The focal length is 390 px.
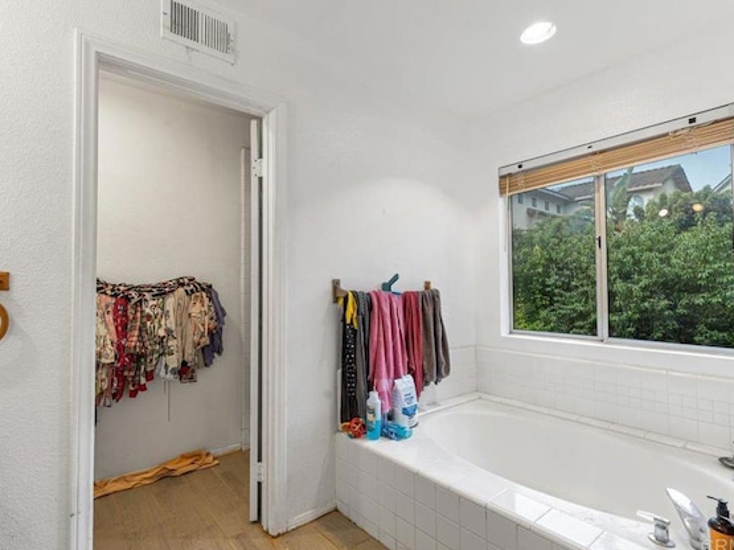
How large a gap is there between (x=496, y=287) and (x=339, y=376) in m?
1.41

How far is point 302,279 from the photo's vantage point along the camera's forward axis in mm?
2055

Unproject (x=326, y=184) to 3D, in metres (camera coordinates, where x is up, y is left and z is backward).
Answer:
(0.50, 0.23, -2.16)

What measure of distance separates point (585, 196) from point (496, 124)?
0.81 m

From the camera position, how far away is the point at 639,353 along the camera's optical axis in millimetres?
2268

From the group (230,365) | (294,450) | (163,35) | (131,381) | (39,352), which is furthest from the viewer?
(230,365)

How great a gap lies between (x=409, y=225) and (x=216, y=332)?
155cm

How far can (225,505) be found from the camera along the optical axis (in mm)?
2195

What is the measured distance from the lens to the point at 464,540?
1579 mm

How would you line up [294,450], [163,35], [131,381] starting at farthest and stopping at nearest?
1. [131,381]
2. [294,450]
3. [163,35]

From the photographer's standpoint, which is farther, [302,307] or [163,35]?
[302,307]

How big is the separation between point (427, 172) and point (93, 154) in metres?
1.98

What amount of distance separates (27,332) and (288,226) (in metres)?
1.14

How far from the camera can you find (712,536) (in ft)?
3.84

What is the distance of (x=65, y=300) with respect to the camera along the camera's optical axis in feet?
4.43

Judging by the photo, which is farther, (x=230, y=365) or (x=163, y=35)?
(x=230, y=365)

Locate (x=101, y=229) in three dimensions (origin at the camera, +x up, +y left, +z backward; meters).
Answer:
(0.29, 1.71, -2.44)

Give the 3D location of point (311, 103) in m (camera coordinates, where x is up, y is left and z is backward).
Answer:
(0.93, 0.30, -2.11)

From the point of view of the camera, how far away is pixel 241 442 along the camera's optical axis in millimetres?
3009

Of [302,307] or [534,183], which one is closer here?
[302,307]

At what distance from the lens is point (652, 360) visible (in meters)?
2.22

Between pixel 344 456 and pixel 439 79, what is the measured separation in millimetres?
2295

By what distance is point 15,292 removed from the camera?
4.15ft
